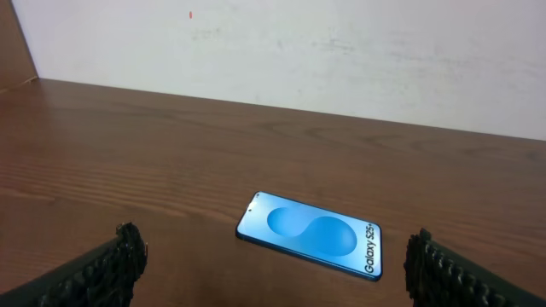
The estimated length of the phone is 15.7 cm.
